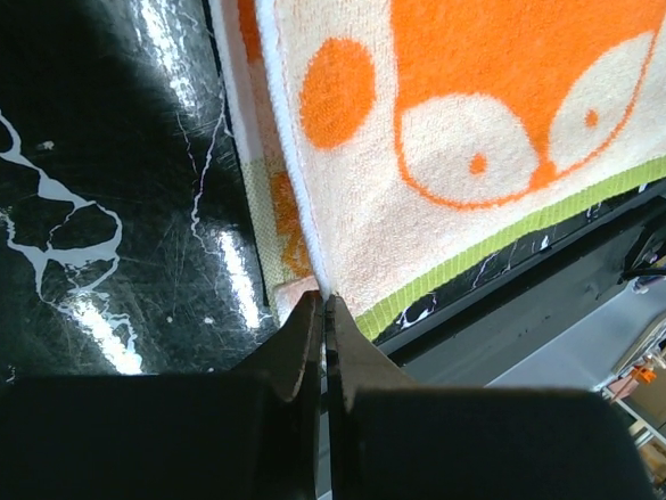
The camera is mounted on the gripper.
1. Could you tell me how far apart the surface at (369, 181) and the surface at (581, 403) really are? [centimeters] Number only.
12.8
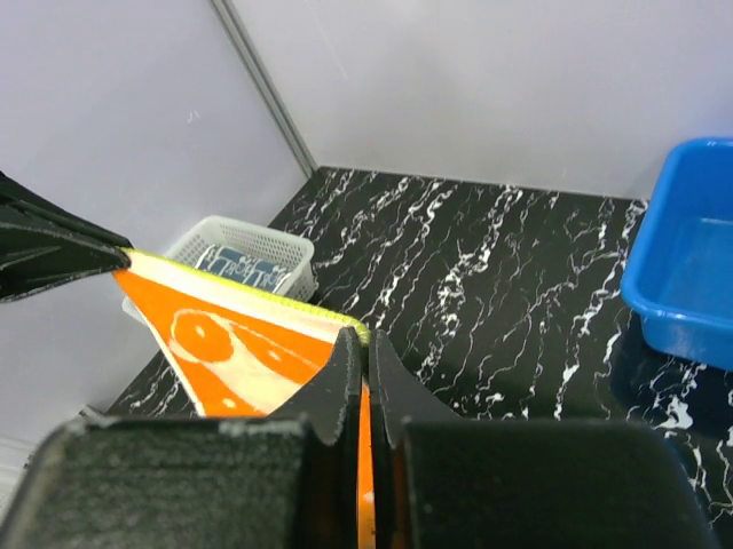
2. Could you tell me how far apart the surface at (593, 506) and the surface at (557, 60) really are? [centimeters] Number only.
72.6
